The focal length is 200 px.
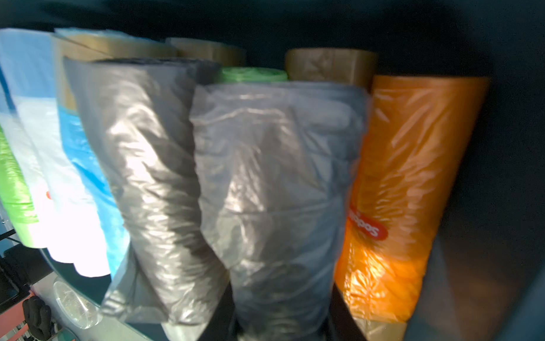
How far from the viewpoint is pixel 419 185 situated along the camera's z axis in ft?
0.27

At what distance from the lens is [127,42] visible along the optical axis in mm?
73

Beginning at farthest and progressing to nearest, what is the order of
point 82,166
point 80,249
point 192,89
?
1. point 80,249
2. point 82,166
3. point 192,89

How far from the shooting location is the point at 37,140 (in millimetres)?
106

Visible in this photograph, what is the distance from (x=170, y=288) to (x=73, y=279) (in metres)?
0.22

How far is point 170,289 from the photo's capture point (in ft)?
0.28

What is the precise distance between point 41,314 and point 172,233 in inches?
33.82

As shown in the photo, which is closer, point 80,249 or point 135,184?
point 135,184

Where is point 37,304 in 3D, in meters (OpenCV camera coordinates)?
(-0.667, 0.354, 0.562)

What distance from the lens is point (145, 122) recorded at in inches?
2.34

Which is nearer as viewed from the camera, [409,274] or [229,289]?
[229,289]

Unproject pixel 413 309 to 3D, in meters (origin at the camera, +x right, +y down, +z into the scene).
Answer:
(0.076, 0.070, 0.111)

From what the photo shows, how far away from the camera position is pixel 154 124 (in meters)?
0.06

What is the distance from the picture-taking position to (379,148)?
8.2 cm

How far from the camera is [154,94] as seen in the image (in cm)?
5.7

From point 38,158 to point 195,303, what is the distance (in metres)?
0.12

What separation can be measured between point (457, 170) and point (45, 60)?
0.19 metres

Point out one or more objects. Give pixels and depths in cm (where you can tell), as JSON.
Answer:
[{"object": "pale grey roll", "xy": [275, 178]}, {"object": "dark grey roll", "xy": [141, 178], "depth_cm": 6.6}, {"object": "orange roll", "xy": [410, 178], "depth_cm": 8.2}, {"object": "green roll", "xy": [251, 74]}]
